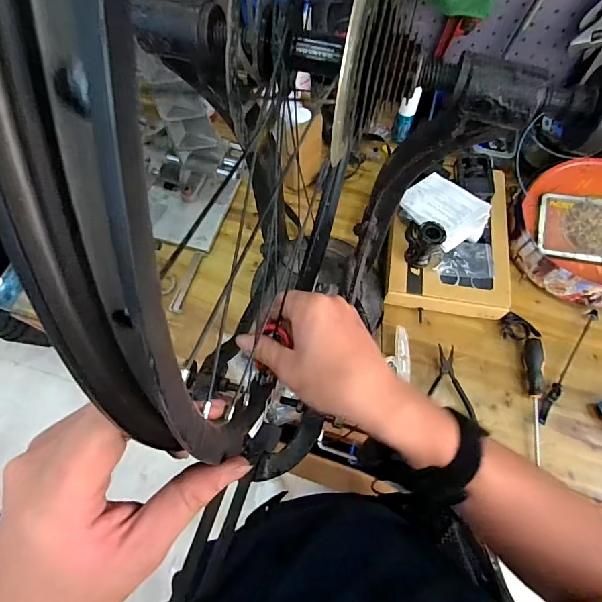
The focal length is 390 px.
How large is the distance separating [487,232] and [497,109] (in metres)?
0.537

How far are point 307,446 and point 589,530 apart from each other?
21.1cm

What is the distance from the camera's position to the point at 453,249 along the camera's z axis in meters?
0.730

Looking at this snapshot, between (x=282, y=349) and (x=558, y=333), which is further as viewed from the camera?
(x=558, y=333)

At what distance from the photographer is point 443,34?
2.508 feet

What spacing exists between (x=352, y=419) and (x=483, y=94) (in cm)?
23.9

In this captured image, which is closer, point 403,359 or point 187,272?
point 403,359

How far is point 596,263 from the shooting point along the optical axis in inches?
28.51

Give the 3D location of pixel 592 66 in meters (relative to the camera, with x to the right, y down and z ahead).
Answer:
(0.550, -0.443, 0.708)

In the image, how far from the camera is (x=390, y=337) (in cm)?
73.5

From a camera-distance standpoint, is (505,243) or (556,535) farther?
(505,243)

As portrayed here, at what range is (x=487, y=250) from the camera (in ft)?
2.375

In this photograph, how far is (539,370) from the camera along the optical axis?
2.286ft

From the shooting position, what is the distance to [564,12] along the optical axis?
0.687m

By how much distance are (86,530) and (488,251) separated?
0.734 meters

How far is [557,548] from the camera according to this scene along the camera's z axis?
267 mm

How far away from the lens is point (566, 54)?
2.363ft

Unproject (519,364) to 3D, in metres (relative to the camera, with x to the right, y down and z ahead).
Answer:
(0.403, 0.115, 0.715)

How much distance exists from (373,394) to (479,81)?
0.226 metres

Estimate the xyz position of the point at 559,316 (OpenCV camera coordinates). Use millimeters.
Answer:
(506, 29, 752)

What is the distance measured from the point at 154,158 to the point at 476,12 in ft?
2.174
